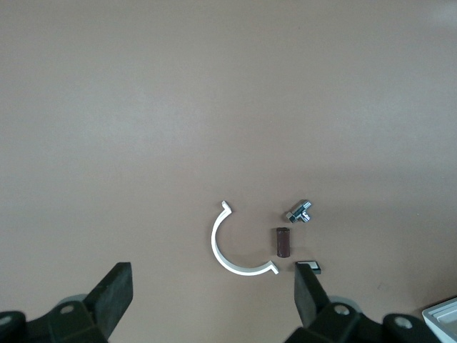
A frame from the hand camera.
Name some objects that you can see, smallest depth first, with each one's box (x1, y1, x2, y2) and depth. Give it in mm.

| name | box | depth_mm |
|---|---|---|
| dark brown cylinder | [276, 227, 290, 258] | 603 |
| white curved plastic part | [211, 201, 279, 276] | 606 |

